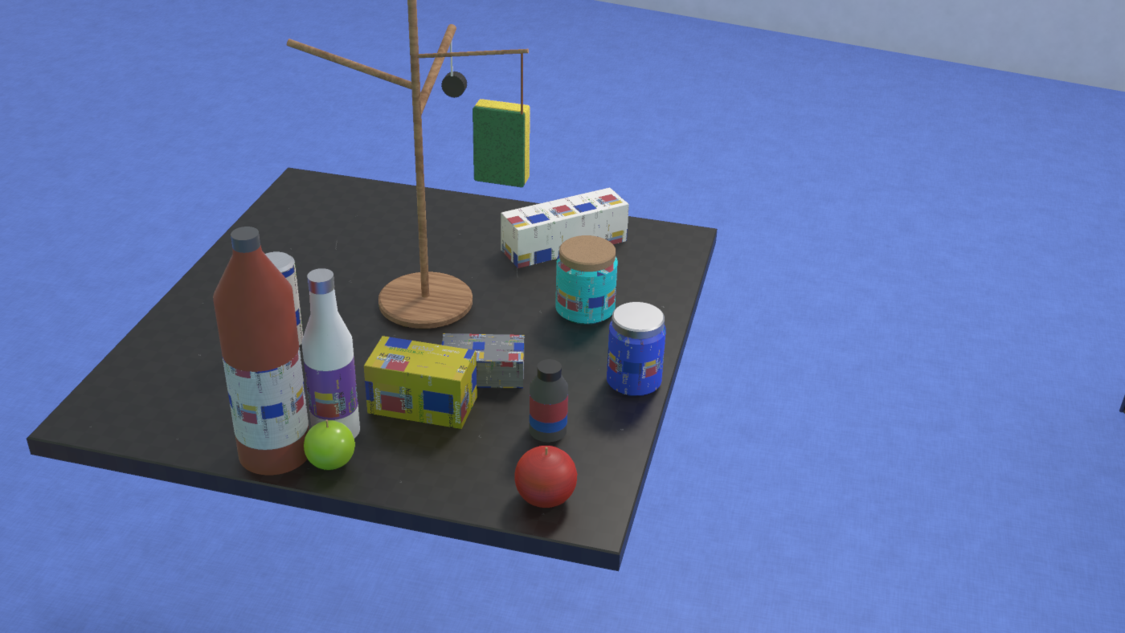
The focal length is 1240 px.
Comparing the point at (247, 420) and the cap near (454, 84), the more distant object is the cap near (454, 84).
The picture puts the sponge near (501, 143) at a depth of 1.64 m.
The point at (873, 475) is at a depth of 2.75 m.
